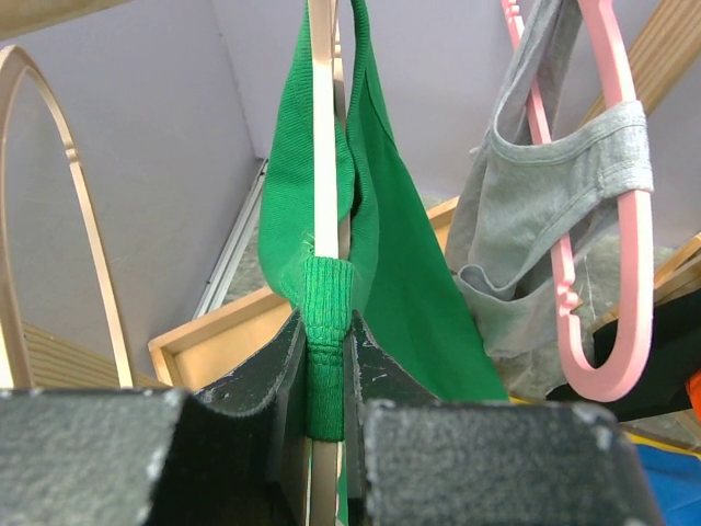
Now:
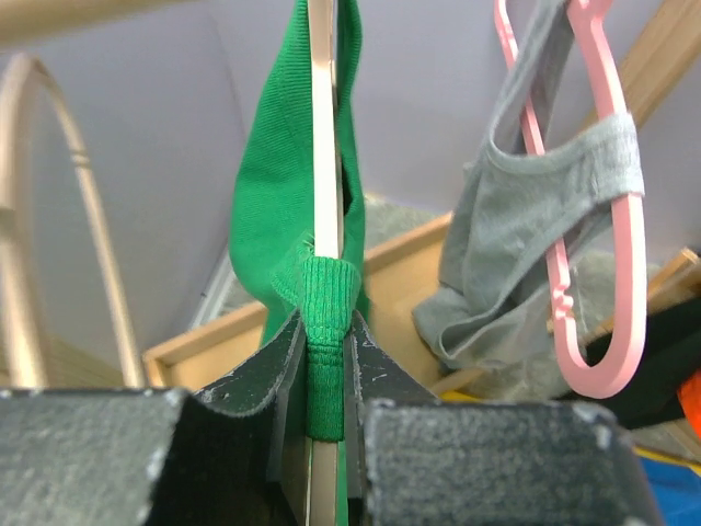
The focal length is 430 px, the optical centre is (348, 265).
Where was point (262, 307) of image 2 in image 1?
[265, 296]
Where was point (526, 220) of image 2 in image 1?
[533, 212]
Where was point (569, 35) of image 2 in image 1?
[577, 14]
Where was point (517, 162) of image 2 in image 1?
[521, 152]
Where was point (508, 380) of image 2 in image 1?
[514, 367]
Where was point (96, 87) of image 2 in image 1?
[89, 77]
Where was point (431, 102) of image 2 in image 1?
[435, 84]
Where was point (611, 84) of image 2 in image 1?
[621, 70]
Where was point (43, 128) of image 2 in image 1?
[34, 122]
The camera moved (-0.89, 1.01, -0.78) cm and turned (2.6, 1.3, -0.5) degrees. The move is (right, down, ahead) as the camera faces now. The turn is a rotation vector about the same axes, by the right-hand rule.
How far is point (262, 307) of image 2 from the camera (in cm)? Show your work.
In image 1: (265, 296)
Lens distortion: small
Corrected for the turn = (265, 296) rotated by (-2.6, -1.3, 0.5) degrees = (254, 315)
Shift in x = 254 − 262 = -8 px, too small to triangulate
Estimated depth ≈ 61.4 cm
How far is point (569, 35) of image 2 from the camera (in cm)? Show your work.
In image 1: (577, 14)
Lens distortion: small
Corrected for the turn = (577, 14) rotated by (-2.6, -1.3, 0.5) degrees = (561, 44)
Shift in y = 44 − 35 = 9 px, too small to triangulate
Estimated depth ≈ 30.0 cm
